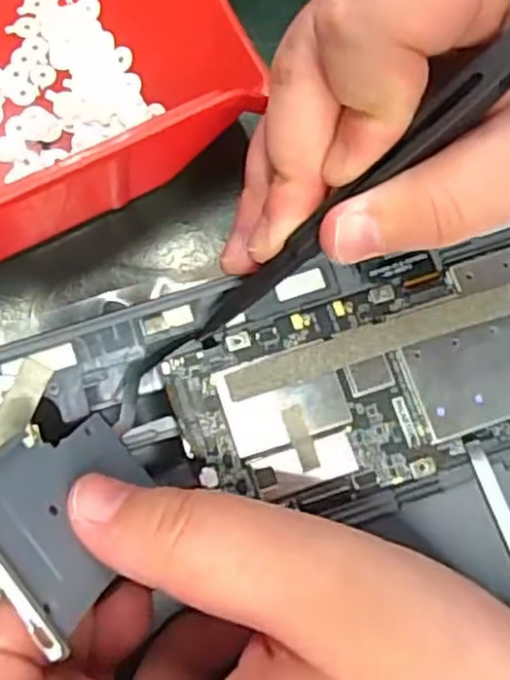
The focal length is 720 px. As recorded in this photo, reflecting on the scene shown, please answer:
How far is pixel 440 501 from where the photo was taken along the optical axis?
0.189m

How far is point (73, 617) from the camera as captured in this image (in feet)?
0.452

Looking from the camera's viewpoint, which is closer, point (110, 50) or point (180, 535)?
point (180, 535)

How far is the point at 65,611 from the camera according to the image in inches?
5.40

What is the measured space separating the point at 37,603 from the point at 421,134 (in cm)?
11.7

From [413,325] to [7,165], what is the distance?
0.134m

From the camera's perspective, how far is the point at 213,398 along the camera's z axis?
0.183 metres

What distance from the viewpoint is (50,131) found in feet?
0.734

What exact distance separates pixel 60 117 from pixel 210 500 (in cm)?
14.3

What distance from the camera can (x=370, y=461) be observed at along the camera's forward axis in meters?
0.187

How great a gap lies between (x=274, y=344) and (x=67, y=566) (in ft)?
0.237

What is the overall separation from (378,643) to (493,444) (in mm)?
81

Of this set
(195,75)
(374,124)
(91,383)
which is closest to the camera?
(374,124)

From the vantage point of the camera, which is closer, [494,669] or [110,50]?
[494,669]

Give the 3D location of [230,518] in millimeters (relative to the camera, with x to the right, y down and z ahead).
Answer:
(-5, 31, 139)

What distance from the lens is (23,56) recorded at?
0.225m

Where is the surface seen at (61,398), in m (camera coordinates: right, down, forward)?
(-0.048, 0.014, 0.178)

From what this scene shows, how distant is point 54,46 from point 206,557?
17.7 centimetres

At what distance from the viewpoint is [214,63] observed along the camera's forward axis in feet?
0.687

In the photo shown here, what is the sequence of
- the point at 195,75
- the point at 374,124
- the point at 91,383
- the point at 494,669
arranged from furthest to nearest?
the point at 195,75 > the point at 91,383 > the point at 374,124 > the point at 494,669

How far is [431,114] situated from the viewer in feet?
0.492

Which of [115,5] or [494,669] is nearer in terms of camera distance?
[494,669]

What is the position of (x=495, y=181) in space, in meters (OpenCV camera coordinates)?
(0.048, -0.033, 0.151)
